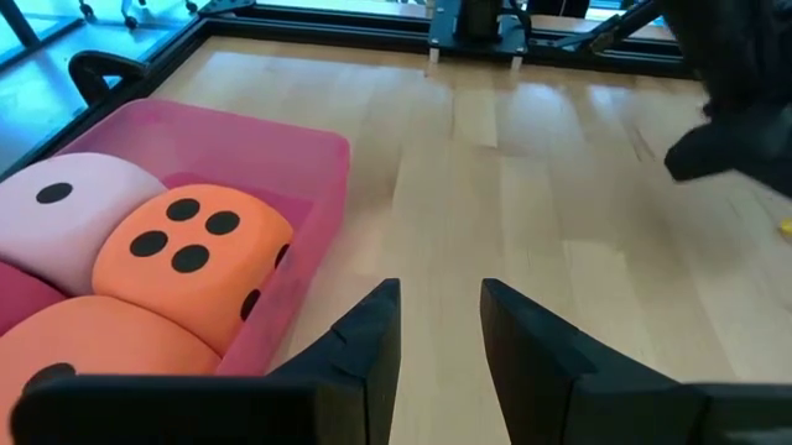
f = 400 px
Q1. How far is it from the fingertips to the orange die at x=192, y=252? Roughly is fine.
A1. 15 centimeters.

Q2. What distance is the pink die at x=56, y=216 from the camera at? Roughly is fine.
A2. 21 centimeters.

Q3. Does the pink die at x=56, y=216 lie on the left-hand or right-hand side of the gripper?
A3. Left.

